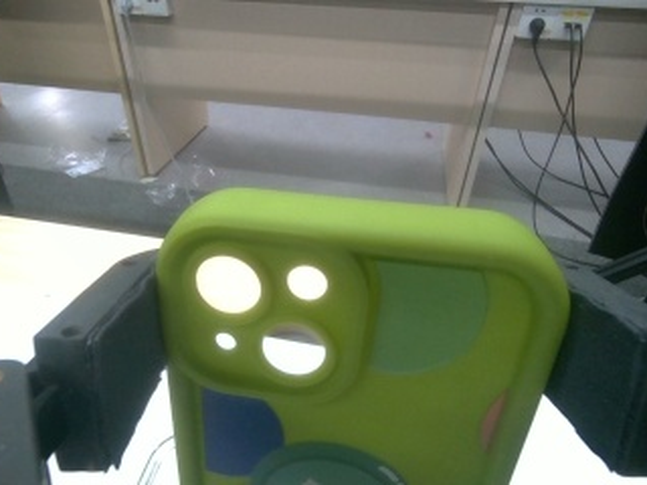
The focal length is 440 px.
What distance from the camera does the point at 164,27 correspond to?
135.9 centimetres

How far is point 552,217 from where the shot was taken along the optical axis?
1.606m

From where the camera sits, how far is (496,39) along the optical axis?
1.249 meters

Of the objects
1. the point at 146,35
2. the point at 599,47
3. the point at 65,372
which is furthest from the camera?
the point at 146,35

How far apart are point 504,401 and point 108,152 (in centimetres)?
202.8

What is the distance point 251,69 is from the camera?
1420mm

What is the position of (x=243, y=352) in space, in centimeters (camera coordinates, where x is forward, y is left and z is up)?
(8.6, 1.6, -2.2)

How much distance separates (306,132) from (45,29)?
1096mm

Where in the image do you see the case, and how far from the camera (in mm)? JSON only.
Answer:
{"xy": [366, 342], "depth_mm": 84}

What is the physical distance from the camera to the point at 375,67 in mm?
1363

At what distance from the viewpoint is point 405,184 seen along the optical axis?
5.672 ft

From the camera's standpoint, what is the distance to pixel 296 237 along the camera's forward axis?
0.077 m

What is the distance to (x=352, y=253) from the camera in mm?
79

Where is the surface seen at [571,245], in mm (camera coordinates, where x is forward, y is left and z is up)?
(1472, -807, -10)

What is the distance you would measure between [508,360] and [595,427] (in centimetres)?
1.7

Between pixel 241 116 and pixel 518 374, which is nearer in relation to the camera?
pixel 518 374

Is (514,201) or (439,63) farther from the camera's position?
(514,201)

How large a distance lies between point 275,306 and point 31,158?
82.98 inches
